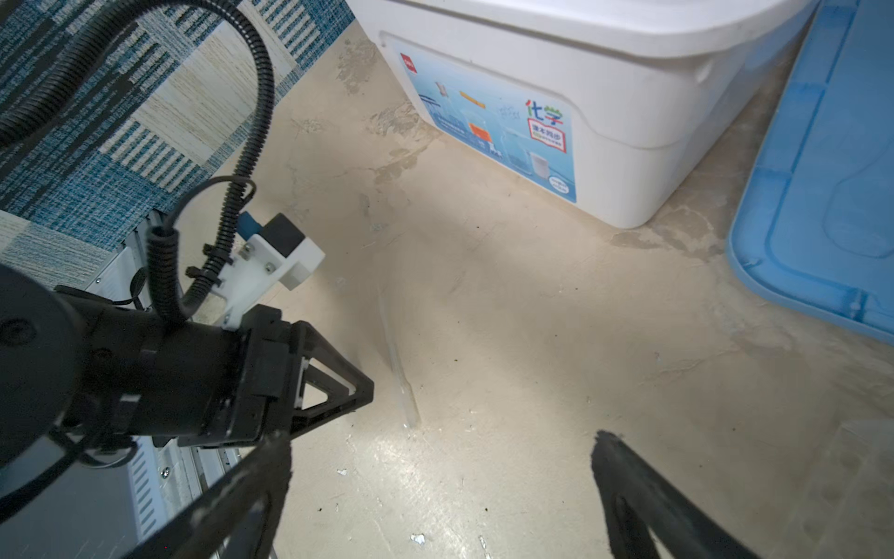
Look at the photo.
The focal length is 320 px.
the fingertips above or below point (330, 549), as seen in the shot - Above
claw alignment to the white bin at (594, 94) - Right 2.9 in; up 3.6 in
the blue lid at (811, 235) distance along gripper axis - 5.0 in
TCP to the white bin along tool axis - 4.2 in
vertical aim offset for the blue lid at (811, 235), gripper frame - Up 0.7 in
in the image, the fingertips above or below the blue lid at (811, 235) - Below
